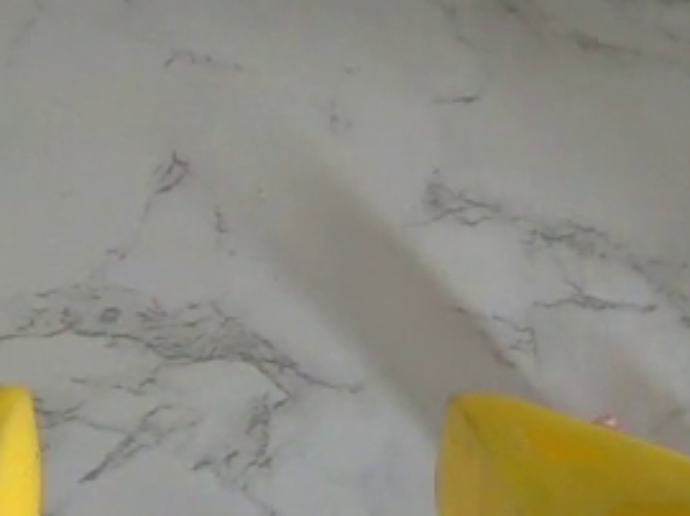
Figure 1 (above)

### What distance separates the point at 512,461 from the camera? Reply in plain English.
Looks like 0.080m.

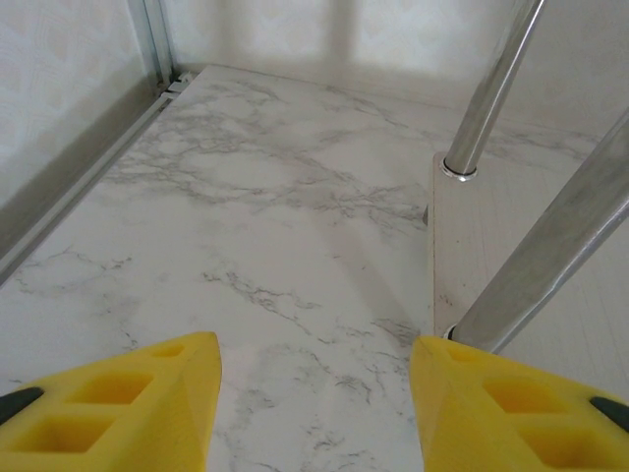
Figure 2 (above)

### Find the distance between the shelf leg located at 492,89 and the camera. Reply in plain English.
About 0.259m.

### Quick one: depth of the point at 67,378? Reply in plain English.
Its depth is about 0.068m.

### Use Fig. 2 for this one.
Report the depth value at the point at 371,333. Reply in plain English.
Roughly 0.289m from the viewpoint.

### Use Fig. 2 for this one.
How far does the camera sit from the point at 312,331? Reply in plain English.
0.287m from the camera.

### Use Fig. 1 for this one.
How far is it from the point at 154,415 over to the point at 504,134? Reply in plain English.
Somewhere around 0.151m.

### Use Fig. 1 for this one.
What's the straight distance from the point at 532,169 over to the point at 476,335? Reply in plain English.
That's roughly 0.064m.

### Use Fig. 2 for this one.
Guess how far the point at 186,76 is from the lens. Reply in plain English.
I'd estimate 0.540m.

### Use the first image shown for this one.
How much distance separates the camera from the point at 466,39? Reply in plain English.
Estimated at 0.341m.

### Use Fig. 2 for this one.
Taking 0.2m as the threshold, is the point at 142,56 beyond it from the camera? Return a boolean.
True

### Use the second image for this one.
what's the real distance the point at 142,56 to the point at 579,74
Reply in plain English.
About 0.543m apart.

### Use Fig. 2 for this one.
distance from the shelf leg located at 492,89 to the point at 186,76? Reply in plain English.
I'd say 0.430m.

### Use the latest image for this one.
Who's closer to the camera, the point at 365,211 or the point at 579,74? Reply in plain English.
The nearer one is the point at 365,211.

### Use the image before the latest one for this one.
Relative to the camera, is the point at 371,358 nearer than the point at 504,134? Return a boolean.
True

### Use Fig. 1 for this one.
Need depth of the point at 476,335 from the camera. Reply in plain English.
It's roughly 0.305m from the lens.

